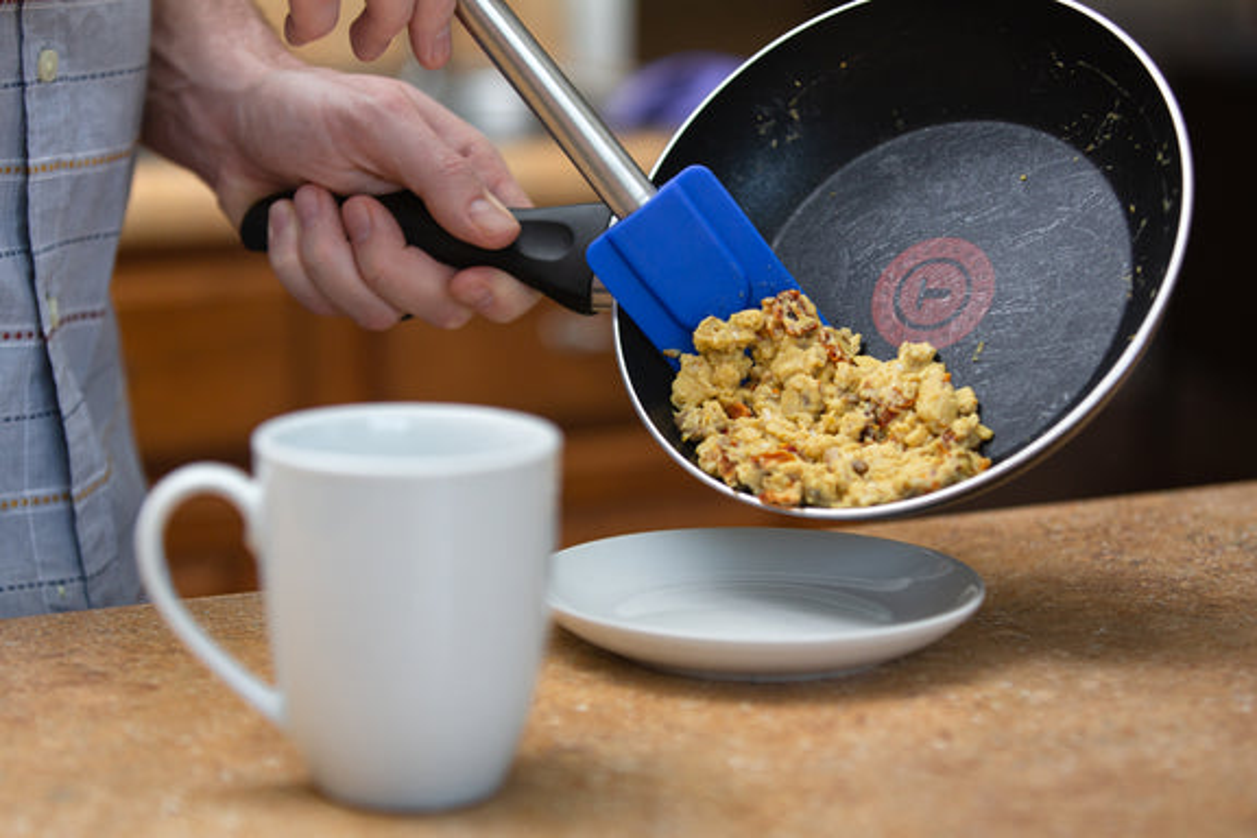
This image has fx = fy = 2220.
required jaw opening for the pan handle at (524,258) = 1.0 in
farther object (the pan handle at (524,258) | the white mug at (389,592)) = the pan handle
the scrambled egg at (821,411) long side = 4.7 in
the white plate at (760,599) estimated length = 6.1 in
